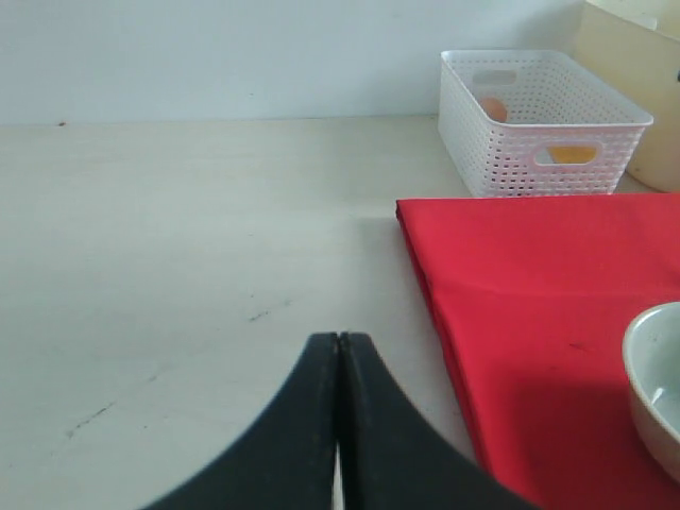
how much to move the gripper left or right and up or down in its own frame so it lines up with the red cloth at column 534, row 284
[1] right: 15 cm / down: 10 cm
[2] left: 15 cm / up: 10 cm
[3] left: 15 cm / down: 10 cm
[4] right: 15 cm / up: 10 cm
1
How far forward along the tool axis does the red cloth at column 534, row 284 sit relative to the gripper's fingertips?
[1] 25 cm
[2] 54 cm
1
